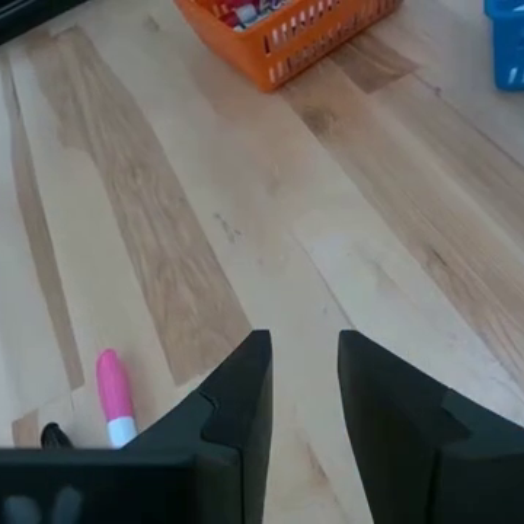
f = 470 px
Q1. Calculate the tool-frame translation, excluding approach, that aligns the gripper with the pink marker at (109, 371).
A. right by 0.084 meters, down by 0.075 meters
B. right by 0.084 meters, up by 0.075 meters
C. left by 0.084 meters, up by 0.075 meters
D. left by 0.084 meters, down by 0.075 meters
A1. D

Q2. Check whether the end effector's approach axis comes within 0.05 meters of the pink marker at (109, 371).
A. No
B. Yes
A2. A

